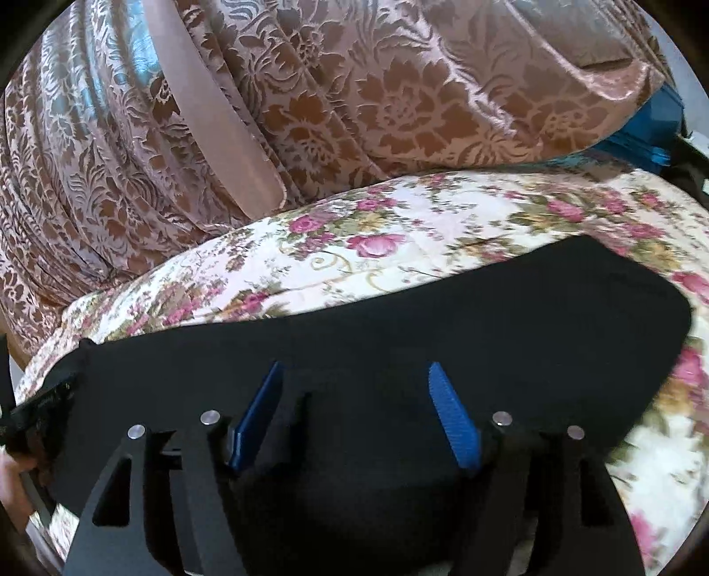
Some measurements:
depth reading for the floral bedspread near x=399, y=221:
13.0 inches.
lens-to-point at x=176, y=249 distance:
20.6 inches.
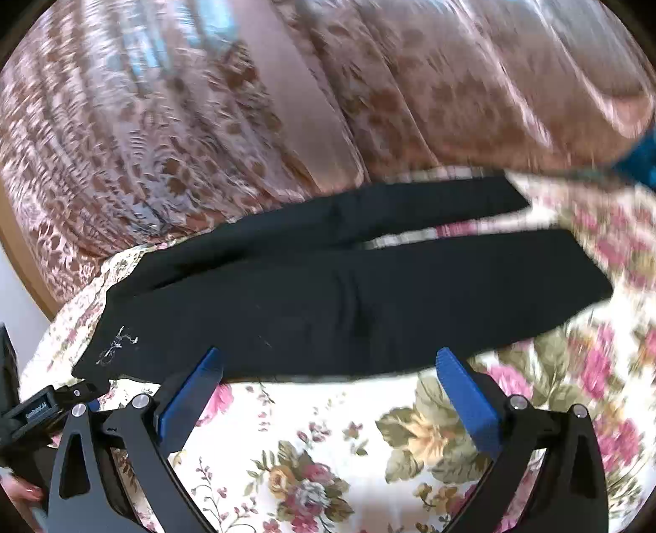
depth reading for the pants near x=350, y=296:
9.7 inches.
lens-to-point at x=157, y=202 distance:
20.8 inches.
